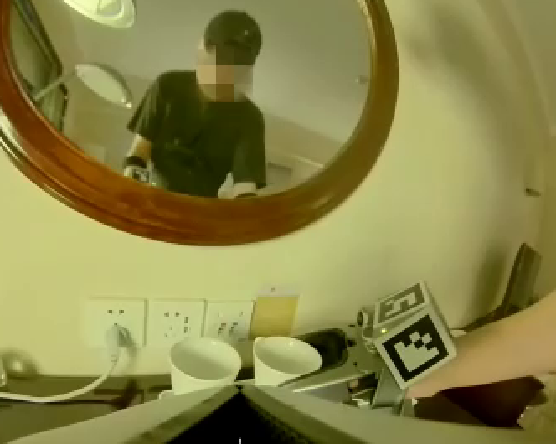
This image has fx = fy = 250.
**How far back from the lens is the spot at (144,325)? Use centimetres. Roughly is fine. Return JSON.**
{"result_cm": 34}

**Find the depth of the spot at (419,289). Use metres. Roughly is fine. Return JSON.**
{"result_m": 0.25}

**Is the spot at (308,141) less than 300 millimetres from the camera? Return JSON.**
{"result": false}

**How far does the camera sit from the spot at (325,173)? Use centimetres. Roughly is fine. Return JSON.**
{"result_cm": 47}

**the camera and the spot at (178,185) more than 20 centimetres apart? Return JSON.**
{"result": true}

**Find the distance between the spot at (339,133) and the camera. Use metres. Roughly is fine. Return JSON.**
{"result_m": 0.49}

